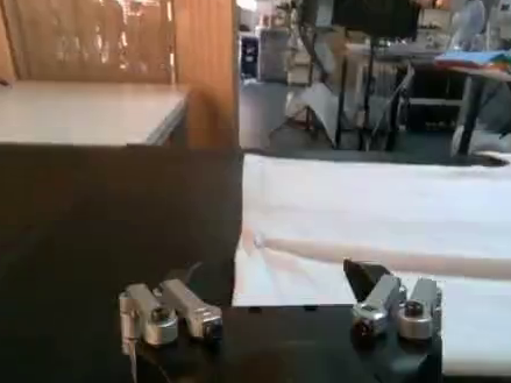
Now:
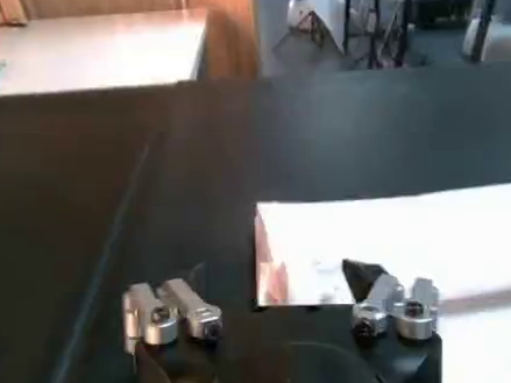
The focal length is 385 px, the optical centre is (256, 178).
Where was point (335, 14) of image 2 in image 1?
[329, 110]
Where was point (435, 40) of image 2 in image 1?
[424, 141]
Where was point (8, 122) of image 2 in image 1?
out of view
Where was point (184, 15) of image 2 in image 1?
[172, 90]
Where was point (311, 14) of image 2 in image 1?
[306, 108]
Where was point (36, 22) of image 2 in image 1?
[22, 82]
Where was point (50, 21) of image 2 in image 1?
[35, 82]
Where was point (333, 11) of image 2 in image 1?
[327, 107]
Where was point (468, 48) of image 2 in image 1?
[455, 151]
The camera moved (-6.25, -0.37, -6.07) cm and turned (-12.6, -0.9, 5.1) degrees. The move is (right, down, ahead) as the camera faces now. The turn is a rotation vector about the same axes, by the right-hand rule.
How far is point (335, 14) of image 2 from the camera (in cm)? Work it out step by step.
Same point in image 1: (329, 110)
Lens distortion: small
With the camera's turn undone = (329, 110) rotated by (12.6, 0.9, -5.1) degrees = (330, 10)
Shift in x = 330 − 335 = -5 px, too small to triangulate
Estimated depth ≈ 336.5 cm
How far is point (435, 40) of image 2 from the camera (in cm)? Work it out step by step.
Same point in image 1: (424, 141)
Lens distortion: small
With the camera's turn undone = (424, 141) rotated by (12.6, 0.9, -5.1) degrees = (432, 35)
Shift in y = 35 − 40 = -5 px, too small to triangulate
Estimated depth ≈ 320.2 cm
